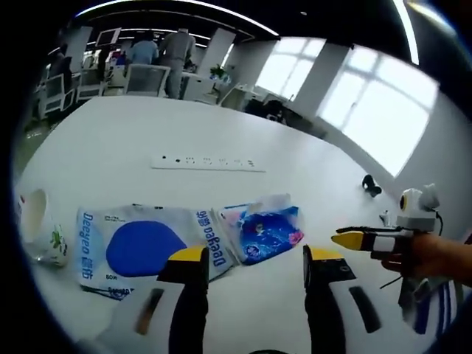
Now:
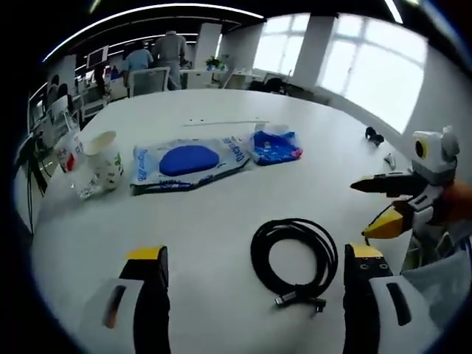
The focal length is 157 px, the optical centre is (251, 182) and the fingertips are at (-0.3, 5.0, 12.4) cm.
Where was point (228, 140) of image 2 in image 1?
[206, 217]
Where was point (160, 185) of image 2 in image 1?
[109, 292]
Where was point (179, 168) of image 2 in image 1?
[132, 269]
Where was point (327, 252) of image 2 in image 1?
out of view
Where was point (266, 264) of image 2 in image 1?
out of view
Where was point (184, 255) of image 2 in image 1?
out of view
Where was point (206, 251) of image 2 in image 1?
out of view
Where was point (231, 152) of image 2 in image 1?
[206, 245]
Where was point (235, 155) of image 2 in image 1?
[212, 255]
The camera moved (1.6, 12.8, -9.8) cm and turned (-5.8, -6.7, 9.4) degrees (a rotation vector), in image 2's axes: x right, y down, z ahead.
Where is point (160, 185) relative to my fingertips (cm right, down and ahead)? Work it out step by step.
In image 1: (109, 292)
Lens distortion: too large to triangulate
Depth by eye ≈ 20.9 cm
Right of the camera ≈ -13.8 cm
Down from the camera ≈ 0.4 cm
Offset = (right, down, depth) - fingertips = (-13.8, 0.4, 20.9) - (-0.3, 5.0, 12.4) = (-13.5, -4.6, 8.5) cm
Between the fingers? no
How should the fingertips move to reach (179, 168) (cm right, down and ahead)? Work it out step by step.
In image 1: (132, 269)
Lens distortion: too large to triangulate
Depth by eye ≈ 24.0 cm
Right of the camera ≈ -11.9 cm
Down from the camera ≈ -2.3 cm
Offset = (right, down, depth) - fingertips = (-11.9, -2.3, 24.0) - (-0.3, 5.0, 12.4) = (-11.6, -7.3, 11.6) cm
Between the fingers? no
